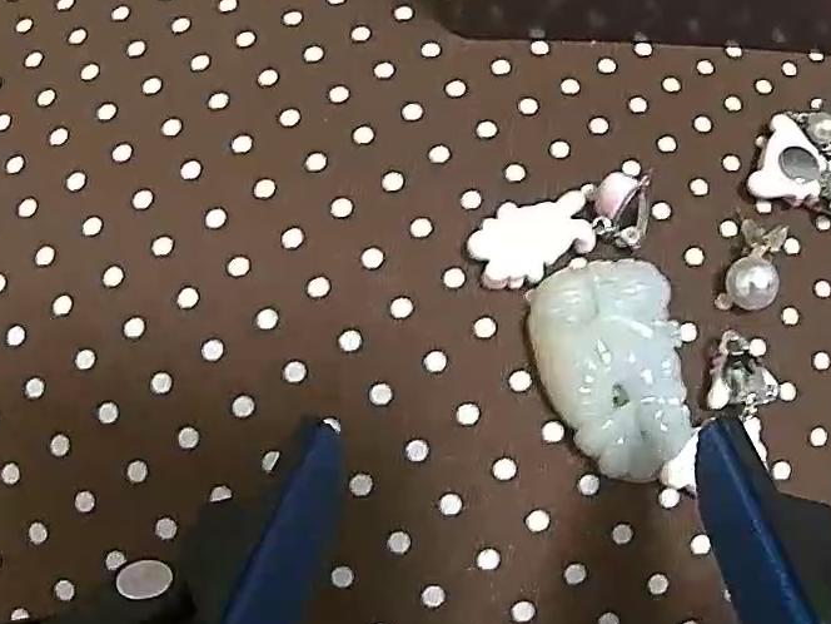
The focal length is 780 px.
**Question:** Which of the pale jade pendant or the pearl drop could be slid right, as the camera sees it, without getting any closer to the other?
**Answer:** the pearl drop

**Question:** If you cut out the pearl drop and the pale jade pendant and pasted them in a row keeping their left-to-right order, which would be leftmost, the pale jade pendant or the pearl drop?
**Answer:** the pale jade pendant

